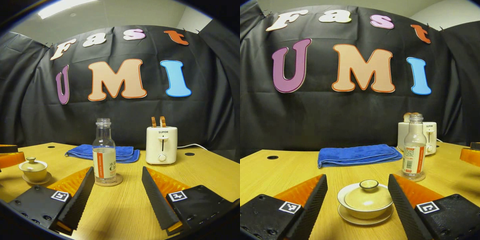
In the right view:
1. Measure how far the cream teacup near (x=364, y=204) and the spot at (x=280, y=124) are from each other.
61.8 centimetres
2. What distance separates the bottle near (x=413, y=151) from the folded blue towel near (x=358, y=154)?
28.5 centimetres
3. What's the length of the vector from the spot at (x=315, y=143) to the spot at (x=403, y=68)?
69.6 centimetres
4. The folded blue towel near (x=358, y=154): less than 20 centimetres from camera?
No
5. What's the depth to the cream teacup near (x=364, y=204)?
12.7 centimetres
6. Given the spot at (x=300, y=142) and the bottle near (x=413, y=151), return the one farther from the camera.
The spot at (x=300, y=142)
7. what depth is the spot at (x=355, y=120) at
63.8 centimetres
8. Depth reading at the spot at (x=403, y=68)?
67.4 centimetres
